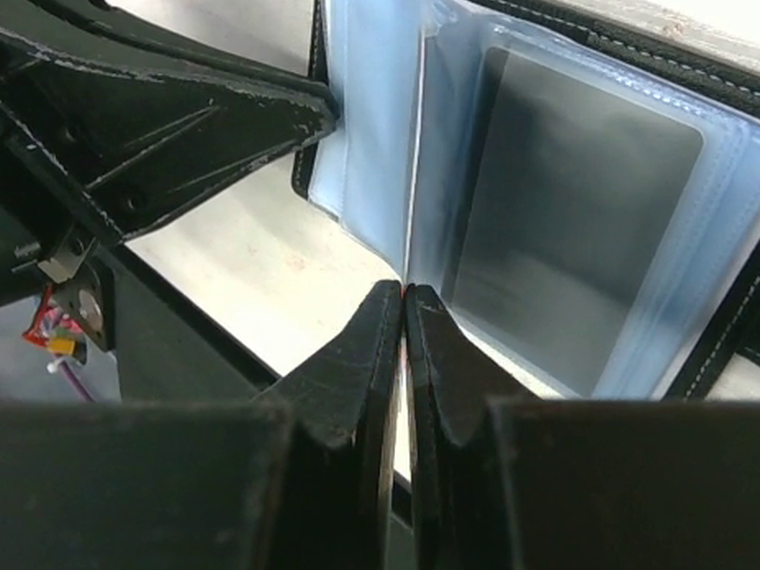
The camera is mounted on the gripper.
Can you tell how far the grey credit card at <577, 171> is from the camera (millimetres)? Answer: 161 mm.
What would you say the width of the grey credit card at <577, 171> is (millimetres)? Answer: It measures about 55 mm.
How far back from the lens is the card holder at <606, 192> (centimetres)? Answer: 15.8 cm or so.
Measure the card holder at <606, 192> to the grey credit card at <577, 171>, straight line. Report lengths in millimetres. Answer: 9 mm
